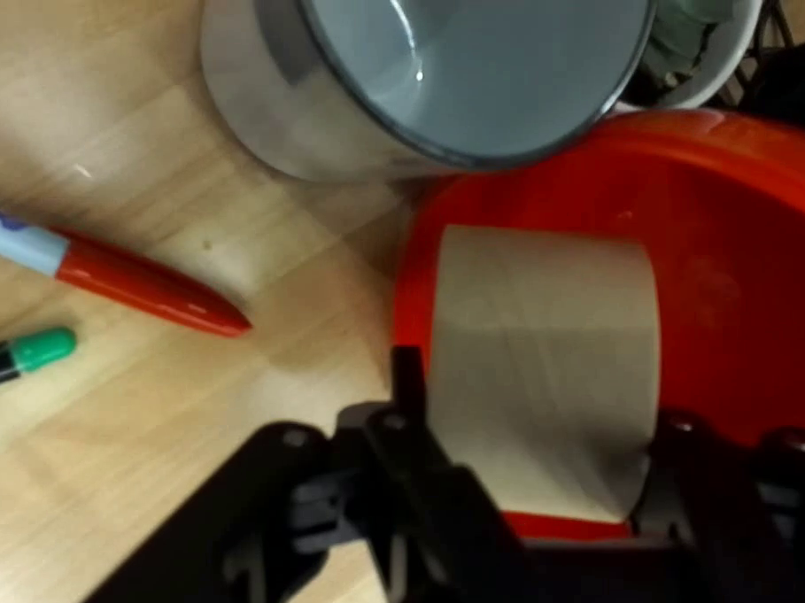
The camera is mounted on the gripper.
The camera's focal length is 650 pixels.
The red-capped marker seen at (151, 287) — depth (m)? Roughly 0.176 m.
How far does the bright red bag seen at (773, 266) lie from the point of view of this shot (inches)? About 7.0 in from the camera.
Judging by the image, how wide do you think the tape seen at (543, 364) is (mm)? Something like 43 mm.
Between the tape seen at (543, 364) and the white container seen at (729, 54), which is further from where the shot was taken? It's the white container.
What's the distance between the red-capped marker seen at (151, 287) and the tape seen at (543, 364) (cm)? Roughly 10.8 cm in a straight line.
